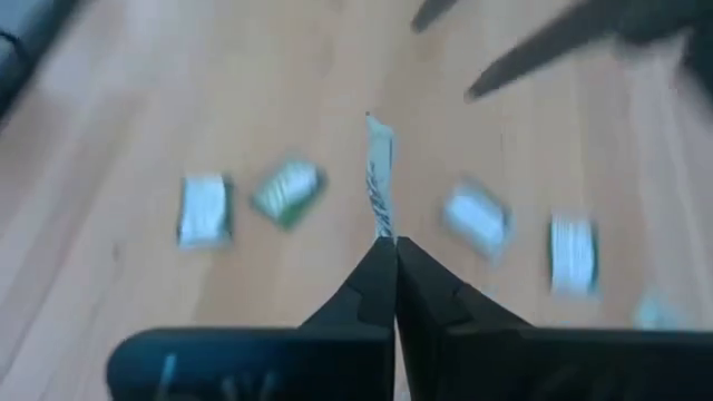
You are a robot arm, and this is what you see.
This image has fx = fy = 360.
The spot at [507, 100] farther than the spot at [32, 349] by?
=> ~113 millimetres
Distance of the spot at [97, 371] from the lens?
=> ~220 millimetres
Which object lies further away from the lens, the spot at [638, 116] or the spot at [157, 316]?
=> the spot at [638, 116]
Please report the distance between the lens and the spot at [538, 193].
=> ~299 millimetres
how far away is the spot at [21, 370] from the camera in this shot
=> ~217 millimetres
